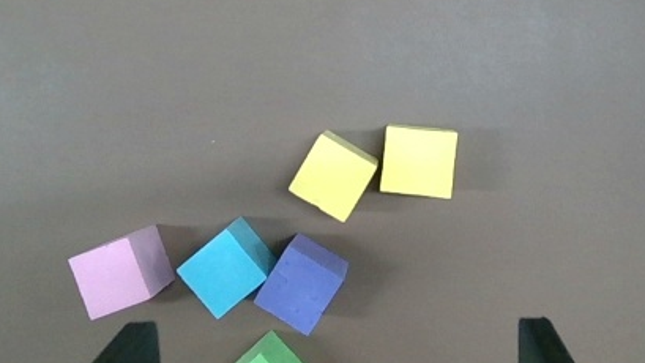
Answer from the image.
- What's the sideways correction so the jaws line up with the yellow cube at (336,172), in centimetres?
- Left: 2.5 cm.
- How far ahead along the tool axis is the pink block at (122,272) from the TCP, in centimetres?
- 36.8 cm.
- How far are the gripper fingertips from the light blue cube at (235,264), in centimetres?
- 41.1 cm.
- Sideways adjustment for the pink block at (122,272), in centimetres?
- Left: 21.7 cm.
